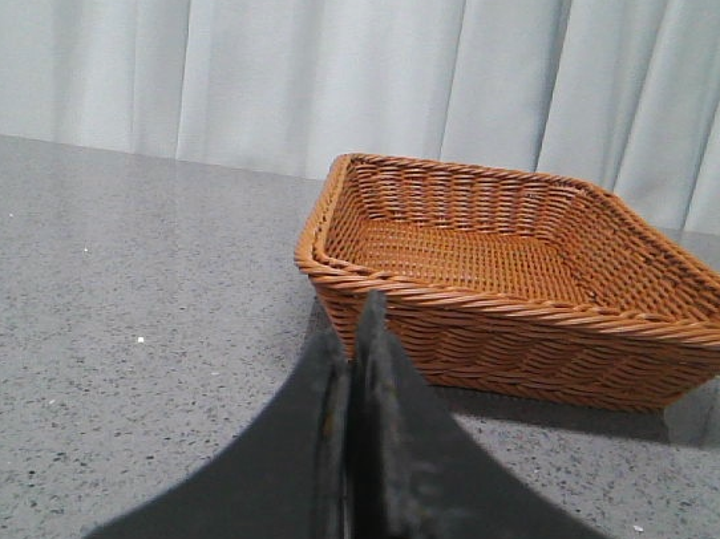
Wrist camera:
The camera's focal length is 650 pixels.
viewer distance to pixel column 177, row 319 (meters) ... 0.387
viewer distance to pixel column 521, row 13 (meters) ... 0.709
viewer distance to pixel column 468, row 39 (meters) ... 0.718
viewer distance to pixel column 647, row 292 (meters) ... 0.426
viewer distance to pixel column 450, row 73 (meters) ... 0.733
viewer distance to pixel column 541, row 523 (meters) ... 0.062
